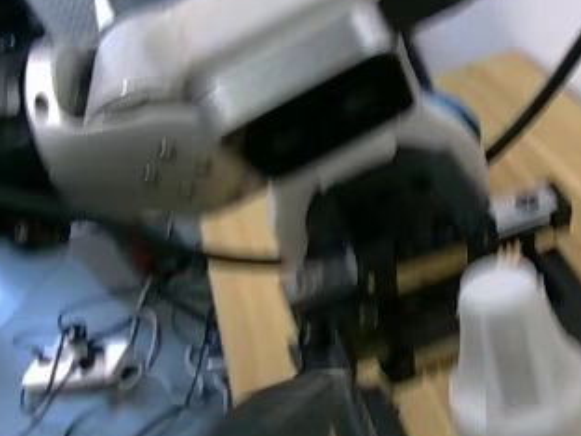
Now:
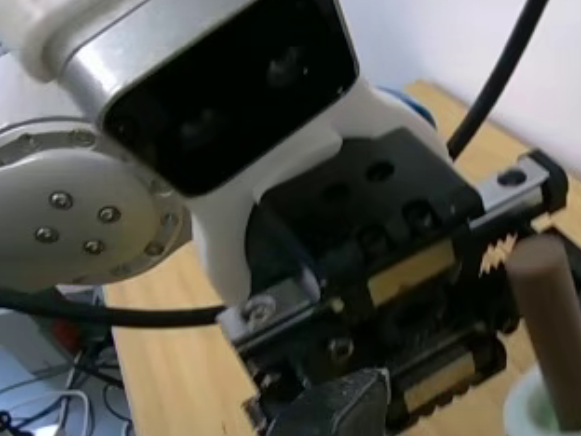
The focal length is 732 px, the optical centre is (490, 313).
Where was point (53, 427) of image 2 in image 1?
[122, 345]
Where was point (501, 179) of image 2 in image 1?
moved
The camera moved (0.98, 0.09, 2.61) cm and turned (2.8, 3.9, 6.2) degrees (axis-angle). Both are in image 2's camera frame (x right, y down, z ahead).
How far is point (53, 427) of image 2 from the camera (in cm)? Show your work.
Same point in image 1: (122, 345)
Lens distortion: too large to triangulate
Depth: about 134.8 cm
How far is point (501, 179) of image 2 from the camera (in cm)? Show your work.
Same point in image 1: it moved, so can't triangulate
Depth: about 15.0 cm
